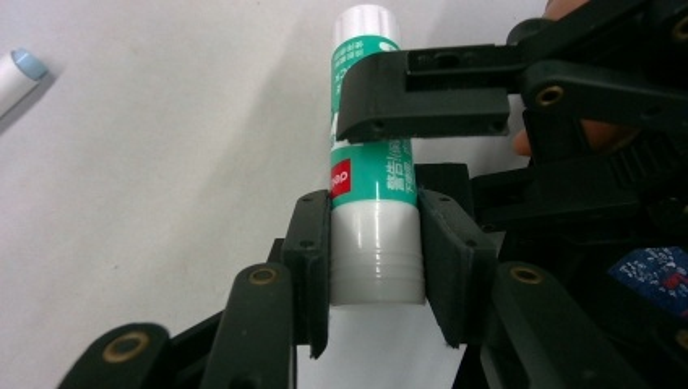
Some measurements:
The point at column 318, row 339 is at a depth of 7 centimetres.
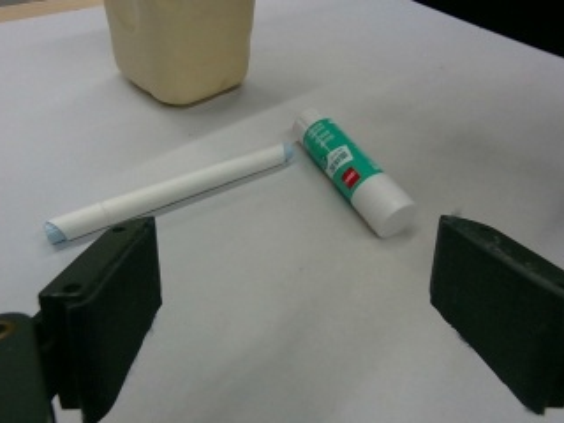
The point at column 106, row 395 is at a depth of 7 centimetres.
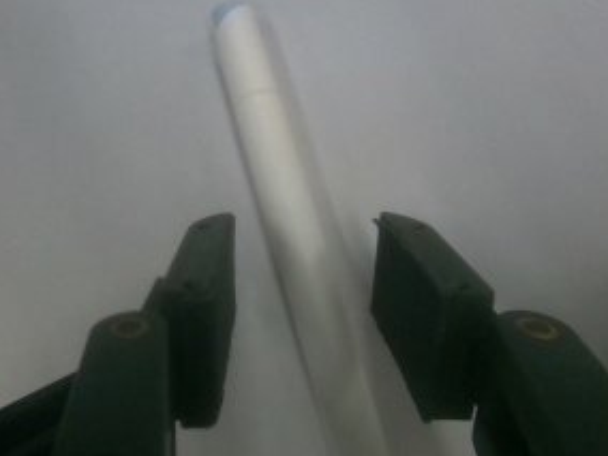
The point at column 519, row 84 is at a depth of 13 centimetres.
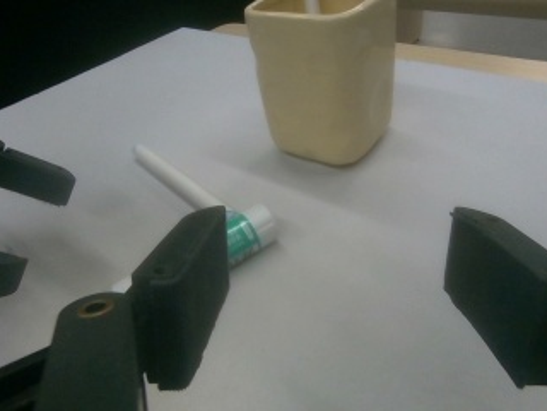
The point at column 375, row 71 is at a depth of 25 centimetres.
